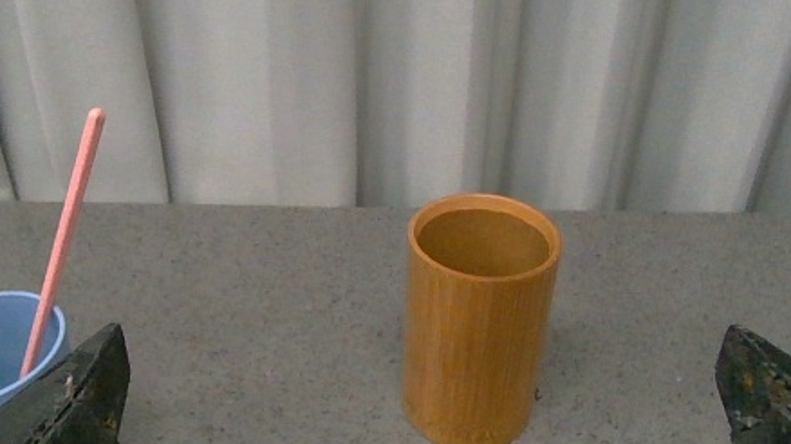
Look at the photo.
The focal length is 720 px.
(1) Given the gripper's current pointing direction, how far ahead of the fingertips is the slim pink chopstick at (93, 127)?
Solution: 20.2 centimetres
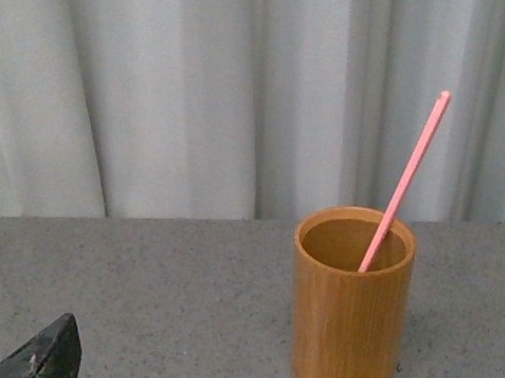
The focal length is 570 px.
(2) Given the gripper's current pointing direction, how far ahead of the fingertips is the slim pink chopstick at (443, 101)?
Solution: 30.1 centimetres
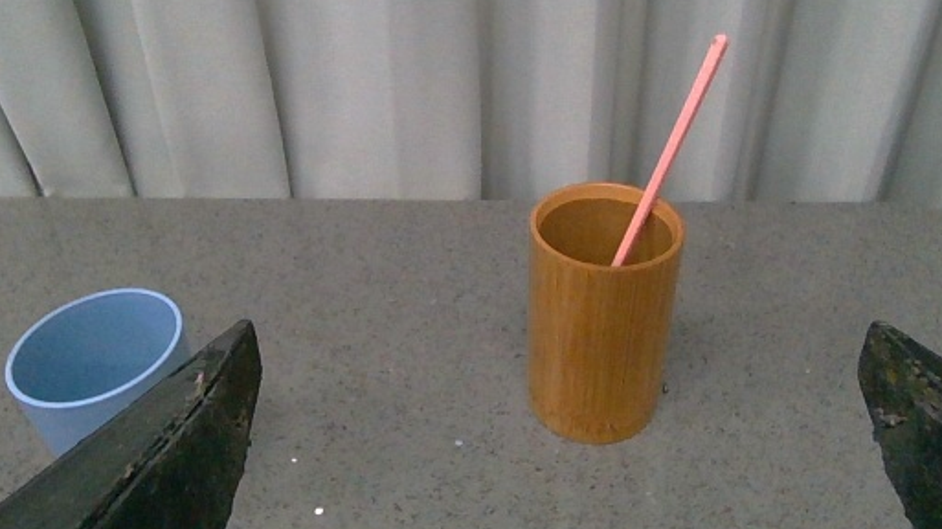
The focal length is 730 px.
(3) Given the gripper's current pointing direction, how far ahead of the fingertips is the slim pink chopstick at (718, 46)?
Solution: 30.5 centimetres
